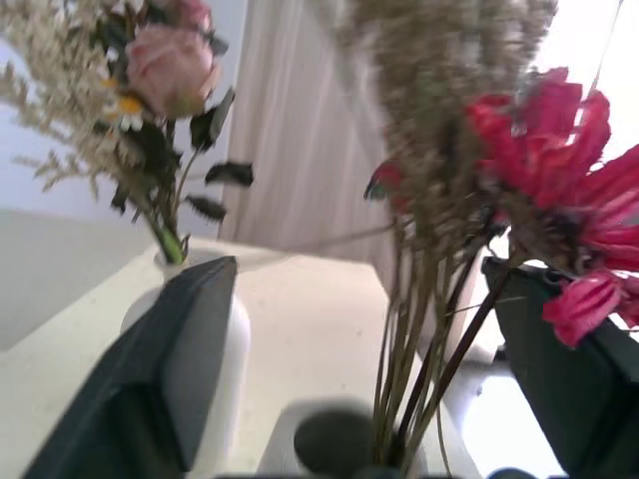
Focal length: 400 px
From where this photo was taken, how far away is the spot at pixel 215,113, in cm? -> 19.7
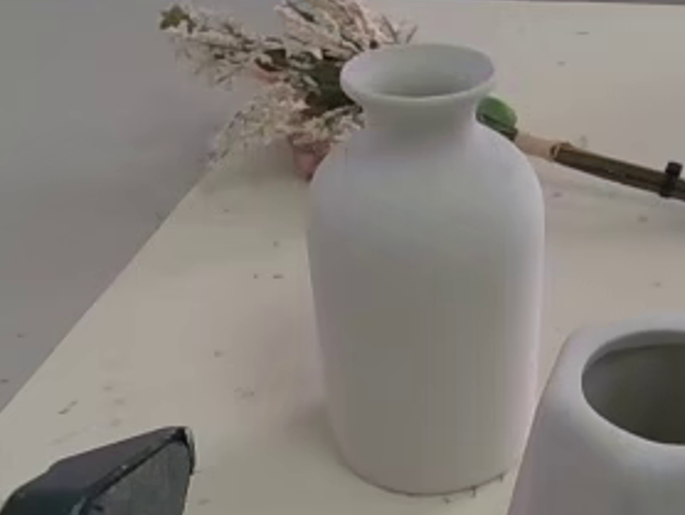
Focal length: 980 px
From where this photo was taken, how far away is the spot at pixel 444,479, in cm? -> 32.2
